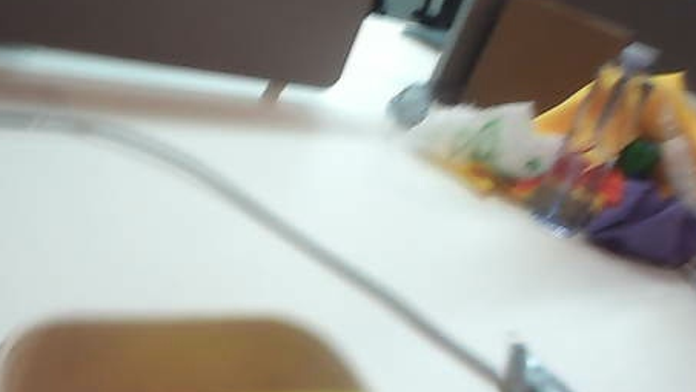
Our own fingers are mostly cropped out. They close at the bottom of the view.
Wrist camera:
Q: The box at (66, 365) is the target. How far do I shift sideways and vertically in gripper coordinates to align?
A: Left 105 mm, then down 186 mm.
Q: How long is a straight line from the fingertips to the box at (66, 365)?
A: About 268 mm.
